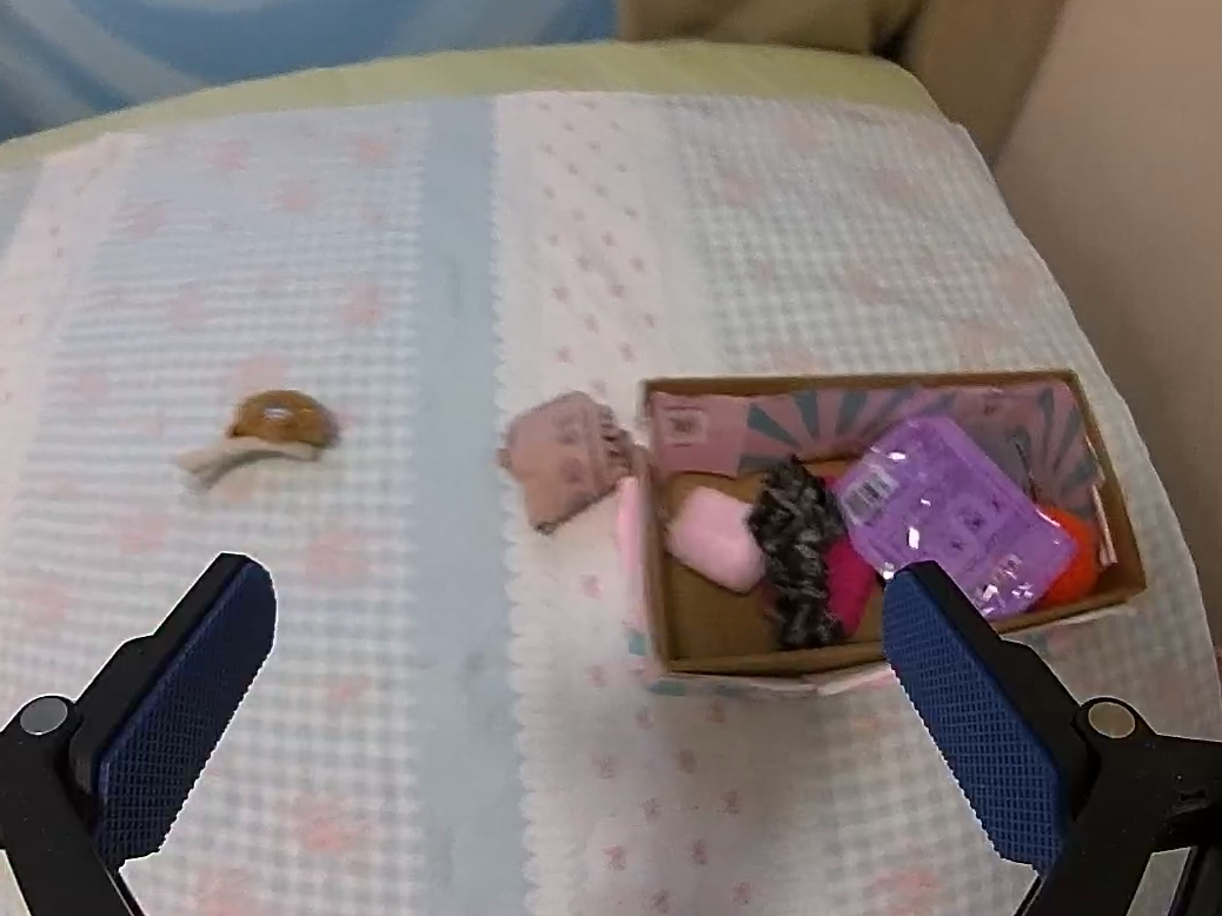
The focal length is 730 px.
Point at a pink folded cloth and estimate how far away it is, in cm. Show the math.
Pixel: (570, 457)
Edge pixels: (517, 484), (619, 424)
Span in pixels = sqrt((619 - 517)**2 + (484 - 424)**2) = 118 px
Physical span ~ 7.9 cm
Distance from the camera = focal length * physical span / span in pixels = 730 * 7.9 / 118 = 48.9 cm
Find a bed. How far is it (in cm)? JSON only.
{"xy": [393, 298], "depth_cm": 59.0}
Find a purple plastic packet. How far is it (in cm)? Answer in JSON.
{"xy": [964, 522], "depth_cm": 39.7}
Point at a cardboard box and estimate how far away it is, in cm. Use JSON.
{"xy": [817, 665], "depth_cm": 34.7}
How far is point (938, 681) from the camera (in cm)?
8.5
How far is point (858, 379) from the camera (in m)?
0.432
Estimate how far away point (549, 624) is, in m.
0.441
